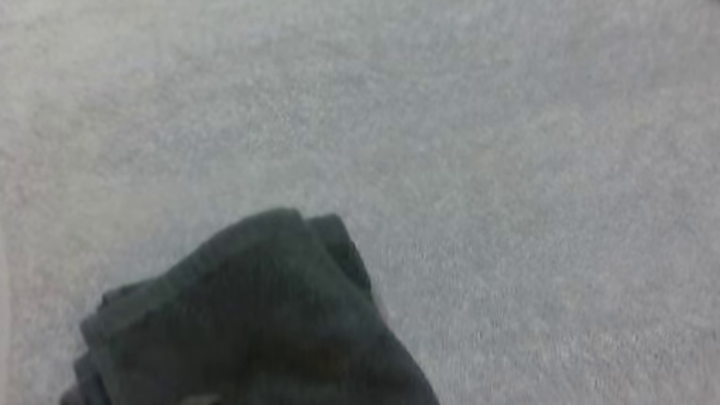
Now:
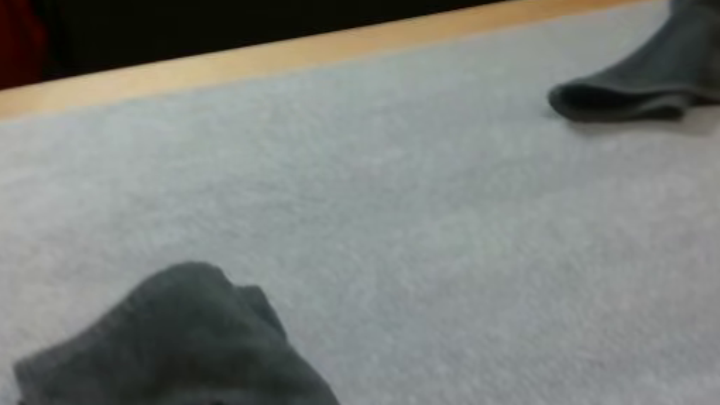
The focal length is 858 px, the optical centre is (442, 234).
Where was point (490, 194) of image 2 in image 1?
[597, 80]
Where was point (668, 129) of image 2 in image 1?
out of view
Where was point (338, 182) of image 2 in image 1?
[417, 48]
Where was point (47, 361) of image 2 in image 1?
[117, 318]
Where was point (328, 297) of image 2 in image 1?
[411, 217]
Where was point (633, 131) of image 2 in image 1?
out of view
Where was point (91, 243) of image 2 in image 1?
[138, 118]
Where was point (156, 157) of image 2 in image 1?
out of view
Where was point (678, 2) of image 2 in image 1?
out of view
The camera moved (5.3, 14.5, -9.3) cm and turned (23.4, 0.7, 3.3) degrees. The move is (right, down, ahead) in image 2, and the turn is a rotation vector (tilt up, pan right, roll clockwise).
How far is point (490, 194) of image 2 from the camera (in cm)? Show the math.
In image 1: (597, 80)
Lens distortion: small
Without the rotation = (597, 80) rotated by (-23.4, -0.7, -3.3) degrees = (589, 427)
Parallax in y = 427 - 194 = 233 px
Pixels from centre = 427 - 234 = 193 px
Depth = (focal length · move down - pixels from centre · move ahead) / parallax = (858 · 14.5 - 193 · (-9.3)) / 233 = (12441 - (-1794.9)) / 233 = 14235.9 / 233 = 61.1 cm
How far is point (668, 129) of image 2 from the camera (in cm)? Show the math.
In image 1: out of view, so can't triangulate
Depth ≈ 65.8 cm
